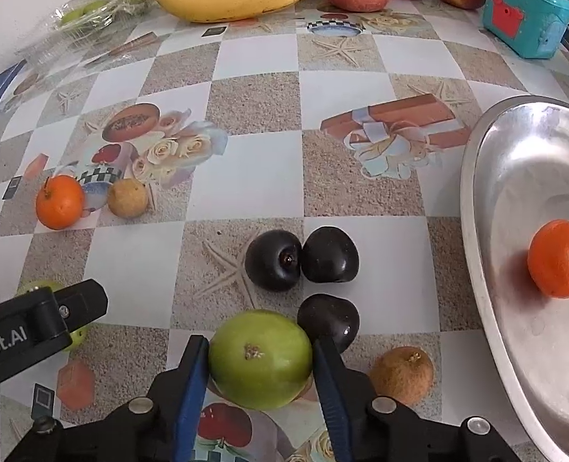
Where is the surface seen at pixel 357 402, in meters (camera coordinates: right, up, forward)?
(0.021, -0.046, 0.078)

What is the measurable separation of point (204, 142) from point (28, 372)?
0.623ft

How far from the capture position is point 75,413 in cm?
13.0

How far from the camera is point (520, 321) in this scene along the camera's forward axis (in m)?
0.130

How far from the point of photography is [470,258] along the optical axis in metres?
0.118

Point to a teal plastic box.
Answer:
[525, 11]

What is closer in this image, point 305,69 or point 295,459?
point 295,459

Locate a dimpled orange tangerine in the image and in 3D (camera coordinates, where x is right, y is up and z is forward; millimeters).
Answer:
(59, 200), at (-141, 22, 170)

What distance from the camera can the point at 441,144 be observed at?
18.4cm

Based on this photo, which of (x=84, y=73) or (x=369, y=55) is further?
(x=84, y=73)

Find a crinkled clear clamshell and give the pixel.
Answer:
[95, 11]

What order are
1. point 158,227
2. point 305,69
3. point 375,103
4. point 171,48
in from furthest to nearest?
point 171,48, point 305,69, point 375,103, point 158,227

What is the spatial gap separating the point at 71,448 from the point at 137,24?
0.449 meters

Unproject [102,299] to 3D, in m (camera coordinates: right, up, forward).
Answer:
(-0.092, -0.034, 0.145)

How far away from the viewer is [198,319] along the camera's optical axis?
152 mm

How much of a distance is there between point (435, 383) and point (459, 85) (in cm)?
20.9

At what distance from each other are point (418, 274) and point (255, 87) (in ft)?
0.548

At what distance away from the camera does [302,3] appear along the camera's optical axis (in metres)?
0.290

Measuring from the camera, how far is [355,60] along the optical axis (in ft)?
0.742

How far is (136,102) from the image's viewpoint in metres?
0.235
